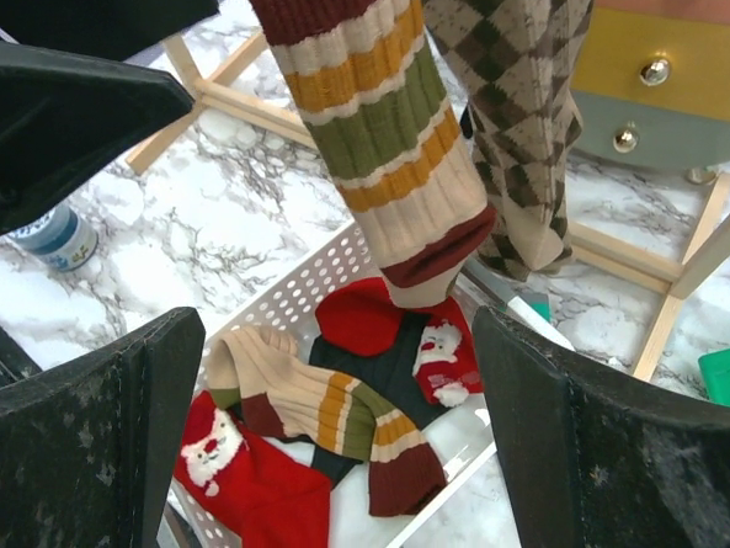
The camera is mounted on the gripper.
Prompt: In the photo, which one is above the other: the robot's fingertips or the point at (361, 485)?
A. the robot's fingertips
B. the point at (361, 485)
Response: A

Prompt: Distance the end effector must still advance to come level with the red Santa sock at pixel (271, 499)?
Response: 0.6 inches.

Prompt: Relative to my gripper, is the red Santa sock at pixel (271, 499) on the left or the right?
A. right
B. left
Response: B

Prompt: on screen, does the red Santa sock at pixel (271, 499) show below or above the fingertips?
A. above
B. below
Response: B

